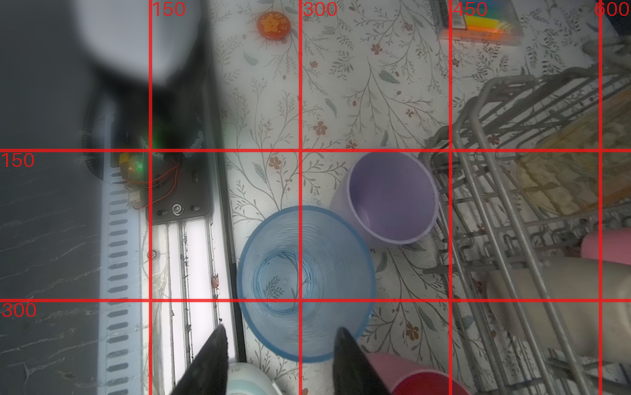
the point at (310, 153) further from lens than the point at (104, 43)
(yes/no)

Yes.

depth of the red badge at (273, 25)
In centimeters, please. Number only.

37.4

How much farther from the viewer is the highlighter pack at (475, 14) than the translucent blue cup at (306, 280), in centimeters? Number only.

16.4

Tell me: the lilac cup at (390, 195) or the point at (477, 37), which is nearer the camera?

lilac cup at (390, 195)

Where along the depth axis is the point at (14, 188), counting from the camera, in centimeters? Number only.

24.3

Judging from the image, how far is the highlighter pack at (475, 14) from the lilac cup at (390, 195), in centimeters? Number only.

37.4

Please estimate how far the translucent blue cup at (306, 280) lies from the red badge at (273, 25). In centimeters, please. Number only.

33.6

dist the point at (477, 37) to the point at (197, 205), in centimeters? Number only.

49.1

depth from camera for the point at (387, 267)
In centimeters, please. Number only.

31.6

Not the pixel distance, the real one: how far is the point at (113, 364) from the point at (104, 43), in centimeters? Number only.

25.9

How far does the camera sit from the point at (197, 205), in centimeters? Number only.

28.0

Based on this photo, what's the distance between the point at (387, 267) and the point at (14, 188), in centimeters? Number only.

42.2

